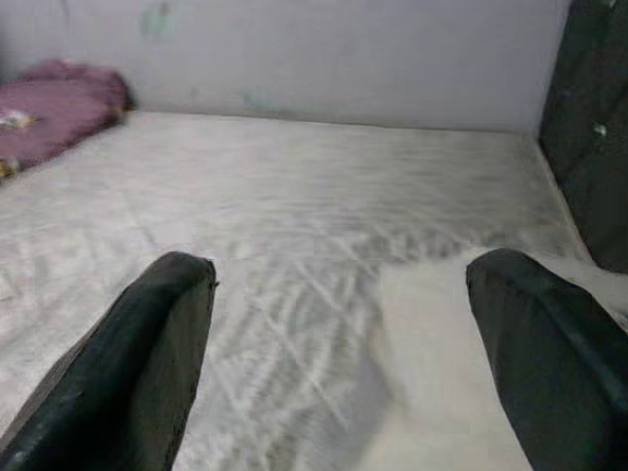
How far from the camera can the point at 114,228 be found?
827 millimetres

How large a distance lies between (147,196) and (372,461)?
2.525 feet

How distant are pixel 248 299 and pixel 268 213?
24.9 cm

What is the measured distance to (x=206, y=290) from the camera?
96 mm

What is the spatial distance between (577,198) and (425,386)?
61.3 centimetres

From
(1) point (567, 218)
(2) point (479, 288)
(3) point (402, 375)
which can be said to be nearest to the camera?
(2) point (479, 288)

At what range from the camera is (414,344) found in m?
0.395

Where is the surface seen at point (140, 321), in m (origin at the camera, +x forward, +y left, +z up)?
(0.068, 0.026, -0.013)

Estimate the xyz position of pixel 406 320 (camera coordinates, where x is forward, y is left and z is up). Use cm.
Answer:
(43.5, -9.1, -8.3)

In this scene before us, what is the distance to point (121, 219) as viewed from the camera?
0.857 meters

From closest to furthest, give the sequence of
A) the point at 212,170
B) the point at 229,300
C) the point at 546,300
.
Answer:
the point at 546,300
the point at 229,300
the point at 212,170

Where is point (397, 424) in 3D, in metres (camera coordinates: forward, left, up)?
(0.328, -0.062, -0.141)

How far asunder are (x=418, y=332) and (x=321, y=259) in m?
0.334

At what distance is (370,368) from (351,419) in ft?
0.381

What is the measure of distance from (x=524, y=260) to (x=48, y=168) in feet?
4.014

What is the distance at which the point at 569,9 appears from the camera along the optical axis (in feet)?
3.213

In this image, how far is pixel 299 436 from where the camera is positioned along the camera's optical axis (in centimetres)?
46.4

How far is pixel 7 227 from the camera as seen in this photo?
2.785ft

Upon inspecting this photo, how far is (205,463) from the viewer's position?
440 millimetres

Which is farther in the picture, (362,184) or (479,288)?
(362,184)

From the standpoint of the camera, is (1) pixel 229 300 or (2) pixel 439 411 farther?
(1) pixel 229 300

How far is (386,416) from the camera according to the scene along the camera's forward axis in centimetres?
34.0

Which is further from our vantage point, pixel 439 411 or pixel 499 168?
pixel 499 168
